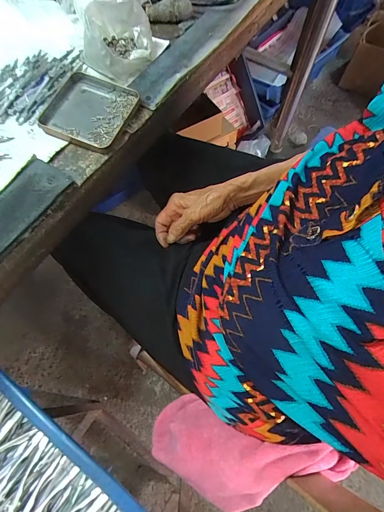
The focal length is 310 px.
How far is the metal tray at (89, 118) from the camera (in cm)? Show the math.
Endpoints: (52, 98), (126, 124)
Real size: about 9.7 cm
Size in pixels = sqrt((126 - 52)^2 + (124 - 98)^2) = 78 px
Distance = focal length * real size / size in pixels = 310 * 9.7 / 78 = 38.6 cm
